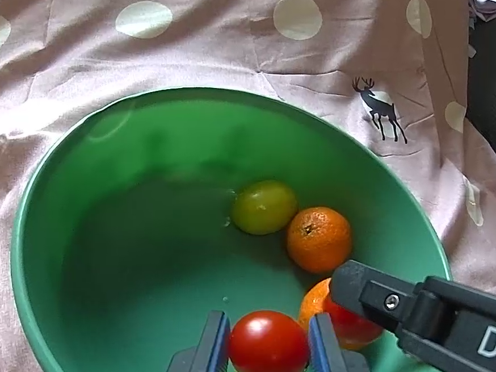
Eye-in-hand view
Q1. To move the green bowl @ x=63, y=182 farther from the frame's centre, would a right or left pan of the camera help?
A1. Right.

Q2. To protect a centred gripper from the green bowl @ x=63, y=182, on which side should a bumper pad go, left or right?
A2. Left.

